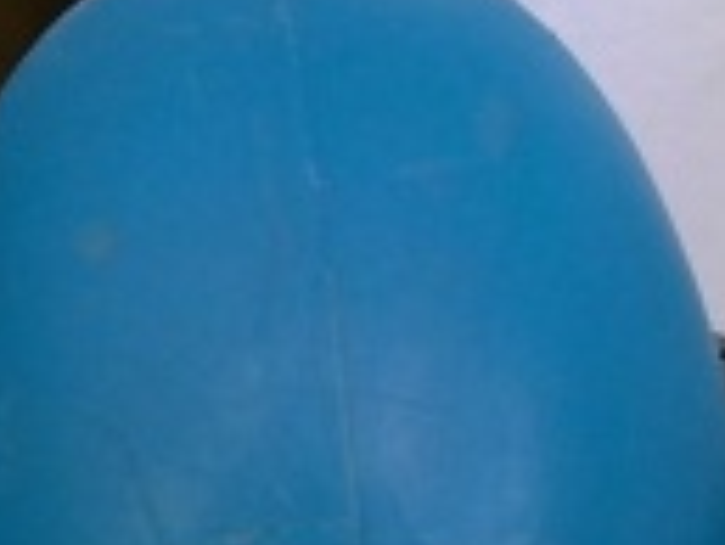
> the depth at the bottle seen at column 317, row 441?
roughly 0.077 m
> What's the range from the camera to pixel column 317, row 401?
roughly 0.078 m
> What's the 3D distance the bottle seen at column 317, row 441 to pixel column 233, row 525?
roughly 0.008 m
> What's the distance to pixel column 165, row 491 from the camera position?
roughly 0.075 m
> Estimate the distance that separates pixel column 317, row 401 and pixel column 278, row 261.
roughly 0.011 m
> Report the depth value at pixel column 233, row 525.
roughly 0.074 m
